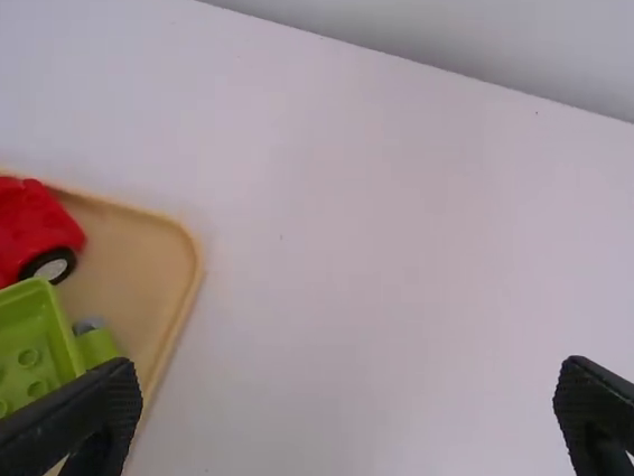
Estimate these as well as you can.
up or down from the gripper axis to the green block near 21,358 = down
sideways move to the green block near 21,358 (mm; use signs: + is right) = -152
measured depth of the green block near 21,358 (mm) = 200
